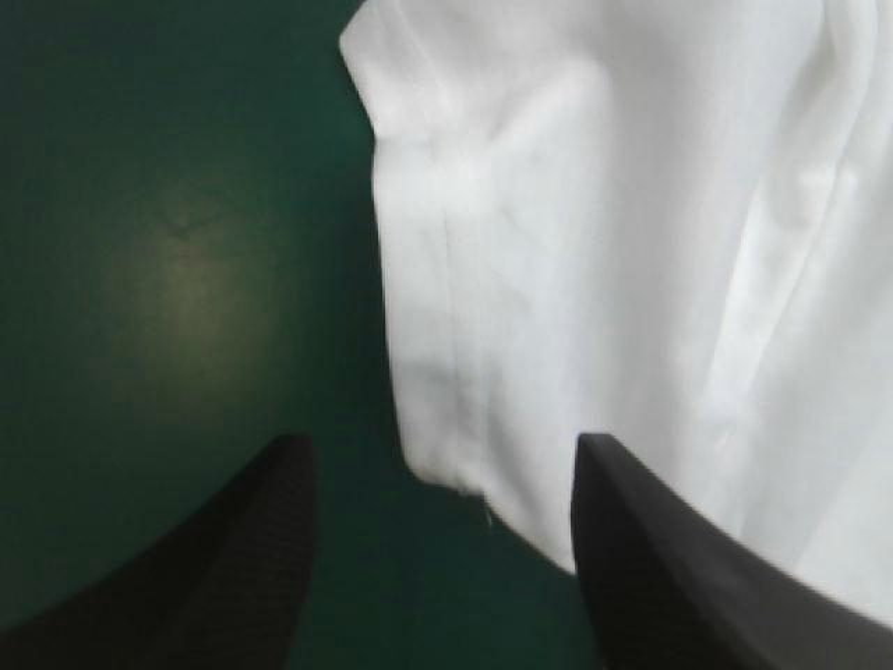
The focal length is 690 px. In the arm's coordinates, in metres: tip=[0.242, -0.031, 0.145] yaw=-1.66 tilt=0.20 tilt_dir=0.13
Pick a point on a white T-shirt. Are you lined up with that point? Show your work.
White T-shirt: pixel (634, 196)
Where the gripper would land: (457, 383)
Gap right in the picture ~ 0.046 m
Gap up in the picture ~ 0.046 m
Picture right, in the arm's axes = (cos(yaw), sin(yaw)) = (cos(-1.66), sin(-1.66)) = (-0.089, -0.996)
Picture up, in the arm's axes = (-sin(yaw), cos(yaw)) = (0.996, -0.089)
Move = gap right * picture right + gap up * picture up = 0.046 * (-0.089, -0.996) + 0.046 * (0.996, -0.089) = (0.042, -0.050) m
New position = tip + move = (0.242, -0.031) + (0.042, -0.050) = (0.284, -0.081) m
Length of the move = sqrt(0.042**2 + (-0.050)**2) = 0.065 m
Lined up (within 0.02 m)? 0.065 >= 0.02, so no
